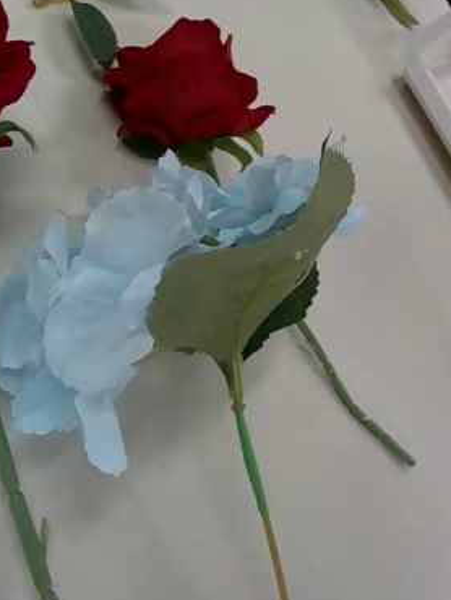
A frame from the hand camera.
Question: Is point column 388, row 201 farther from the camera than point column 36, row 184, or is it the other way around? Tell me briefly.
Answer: Point column 388, row 201 is further.

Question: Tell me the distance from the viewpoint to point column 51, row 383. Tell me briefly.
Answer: Around 21.7cm.

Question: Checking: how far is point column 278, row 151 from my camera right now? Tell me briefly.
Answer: 44.6cm from the camera.

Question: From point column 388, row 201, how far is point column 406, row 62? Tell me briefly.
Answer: It comes to 19.3cm.

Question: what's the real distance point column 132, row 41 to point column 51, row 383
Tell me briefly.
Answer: It comes to 24.3cm.

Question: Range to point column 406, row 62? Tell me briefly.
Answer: That's 63.6cm.

